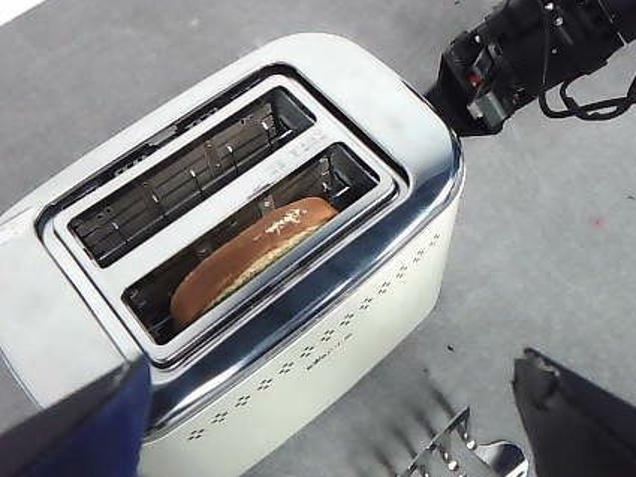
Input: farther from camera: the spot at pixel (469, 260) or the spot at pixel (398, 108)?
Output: spot at pixel (469, 260)
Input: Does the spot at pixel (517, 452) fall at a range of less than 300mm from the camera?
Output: no
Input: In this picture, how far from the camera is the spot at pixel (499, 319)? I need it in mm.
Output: 501
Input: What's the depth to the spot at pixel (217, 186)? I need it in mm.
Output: 413
